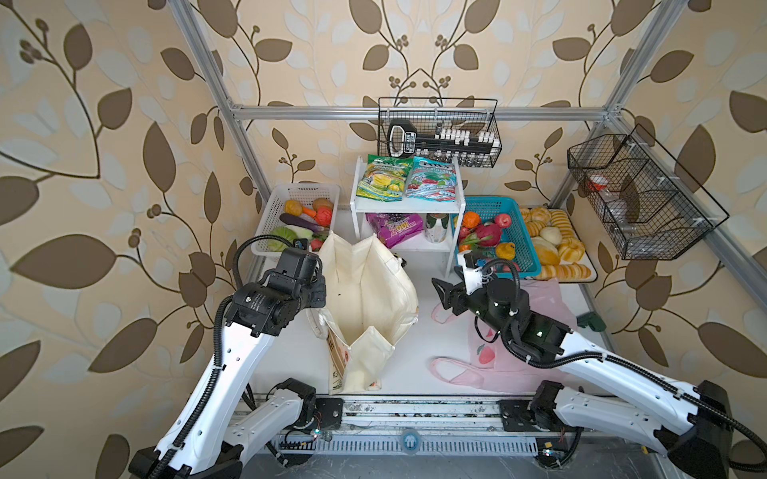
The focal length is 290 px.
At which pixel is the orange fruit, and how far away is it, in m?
(471, 219), 1.048 m
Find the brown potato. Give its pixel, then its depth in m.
(292, 207), 1.140 m
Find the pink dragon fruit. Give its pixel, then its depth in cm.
(489, 235), 102.8 cm
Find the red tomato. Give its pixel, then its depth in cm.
(324, 216), 109.1 cm
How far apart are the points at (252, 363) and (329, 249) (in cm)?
35.7
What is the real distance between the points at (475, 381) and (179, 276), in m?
0.817
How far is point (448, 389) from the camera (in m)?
0.794
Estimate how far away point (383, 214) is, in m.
0.900
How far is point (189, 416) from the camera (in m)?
0.382
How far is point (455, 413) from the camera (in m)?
0.760
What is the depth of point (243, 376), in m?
0.419
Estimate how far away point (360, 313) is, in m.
0.917
